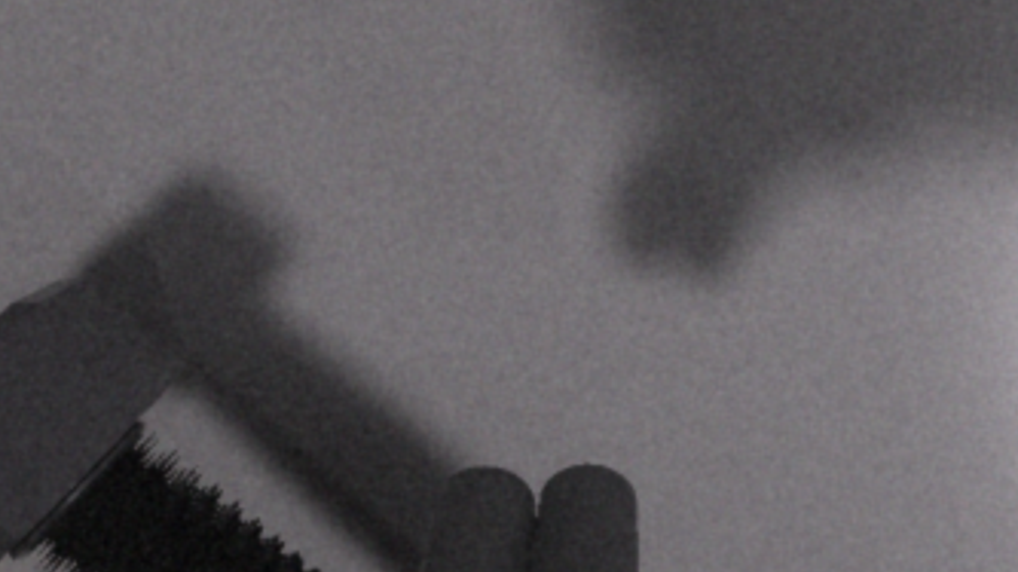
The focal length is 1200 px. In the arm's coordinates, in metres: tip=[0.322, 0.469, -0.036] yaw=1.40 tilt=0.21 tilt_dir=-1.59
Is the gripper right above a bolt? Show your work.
Bolt: pixel (111, 512)
Going straight down, the gripper lands at: (615, 351)
Error right in the image ≈ -0.051 m
Error up in the image ≈ -0.014 m
Image right, in the arm's axes = (cos(yaw), sin(yaw)) = (cos(1.40), sin(1.40)) = (0.170, 0.985)
Image up, in the arm's axes = (-sin(yaw), cos(yaw)) = (-0.985, 0.170)
Move = error right · image right + error up · image up = -0.051 · (0.170, 0.985) + (-0.014) · (-0.985, 0.170) = (0.005, -0.053) m
Goal = tip + move = (0.322, 0.469) + (0.005, -0.053) = (0.327, 0.416) m
Length of the move = √(0.005² + (-0.053)²) = 0.053 m
Lined up (within 0.02 m)? 0.053 ≥ 0.02, so no
